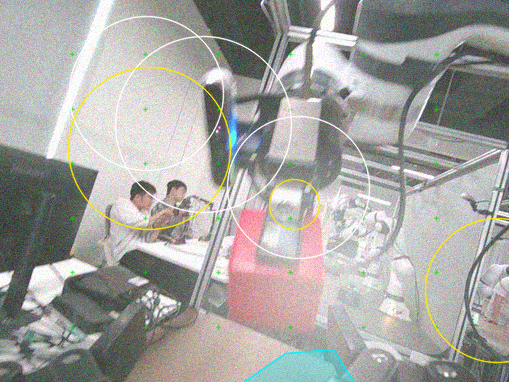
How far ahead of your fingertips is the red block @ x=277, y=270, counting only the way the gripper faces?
4.5 cm along the approach axis.

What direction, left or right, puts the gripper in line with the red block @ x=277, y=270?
Right, no doubt.

